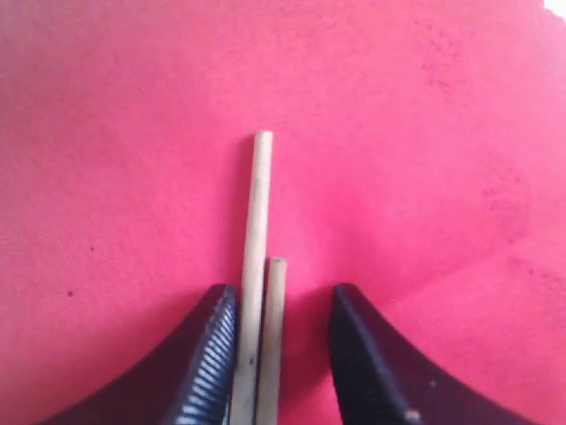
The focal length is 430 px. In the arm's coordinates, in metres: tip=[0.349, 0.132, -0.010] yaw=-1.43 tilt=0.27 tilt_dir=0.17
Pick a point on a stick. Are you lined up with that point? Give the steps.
Stick: at (242, 411)
Going straight down, the gripper lands at: (287, 317)
Offset right in the image: about -0.011 m
Offset up in the image: about -0.019 m
Image right, in the arm's axes = (cos(yaw), sin(yaw)) = (cos(-1.43), sin(-1.43)) = (0.140, -0.990)
Image up, in the arm's axes = (-sin(yaw), cos(yaw)) = (0.990, 0.140)
Move = offset right * image right + offset up * image up = -0.011 * (0.140, -0.990) + (-0.019) * (0.990, 0.140) = (-0.020, 0.008) m
Goal = tip + move = (0.349, 0.132) + (-0.020, 0.008) = (0.329, 0.140) m
Length of the move = sqrt((-0.020)^2 + 0.008^2) = 0.022 m
Lined up (within 0.02 m)? 0.022 >= 0.02, so no
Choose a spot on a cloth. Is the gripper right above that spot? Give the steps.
Cloth: at (416, 112)
Going straight down, the gripper lands at: (287, 317)
Offset right in the image: about 0.033 m
Offset up in the image: about 0.057 m
Image right, in the arm's axes = (cos(yaw), sin(yaw)) = (cos(-1.43), sin(-1.43)) = (0.140, -0.990)
Image up, in the arm's axes = (-sin(yaw), cos(yaw)) = (0.990, 0.140)
Move = offset right * image right + offset up * image up = 0.033 * (0.140, -0.990) + 0.057 * (0.990, 0.140) = (0.061, -0.025) m
Goal = tip + move = (0.349, 0.132) + (0.061, -0.025) = (0.410, 0.107) m
Length of the move = sqrt(0.061^2 + (-0.025)^2) = 0.066 m
Lined up (within 0.02 m)? 0.066 >= 0.02, so no
